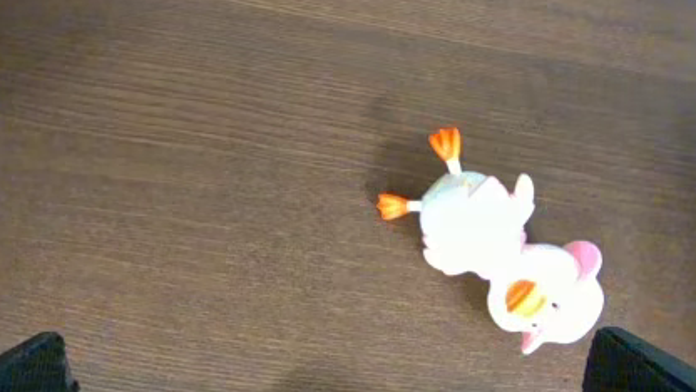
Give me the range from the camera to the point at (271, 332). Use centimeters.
30.3 cm
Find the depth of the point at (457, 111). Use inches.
14.1 in
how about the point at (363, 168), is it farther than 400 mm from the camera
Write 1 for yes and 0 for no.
0
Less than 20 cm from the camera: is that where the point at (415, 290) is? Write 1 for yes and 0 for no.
0
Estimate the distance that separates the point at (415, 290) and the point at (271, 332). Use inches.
3.4 in
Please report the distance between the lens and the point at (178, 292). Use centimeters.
30.3 cm
